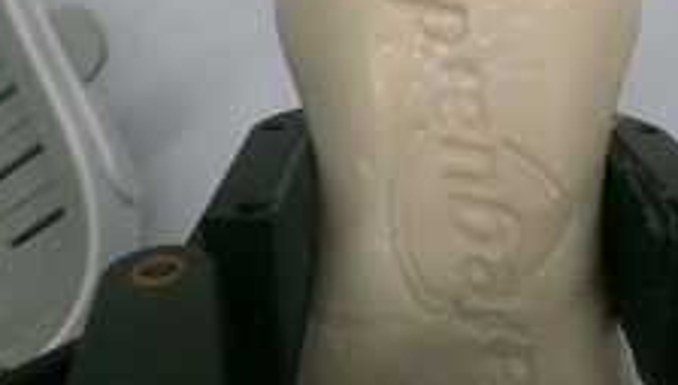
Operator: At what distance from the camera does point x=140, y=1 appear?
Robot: ~20.5 cm.
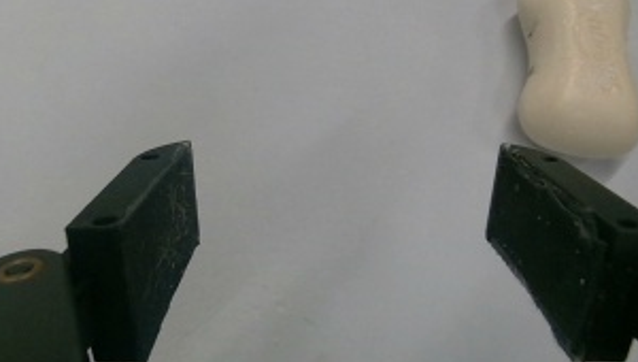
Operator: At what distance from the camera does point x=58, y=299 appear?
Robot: ~6.5 cm.
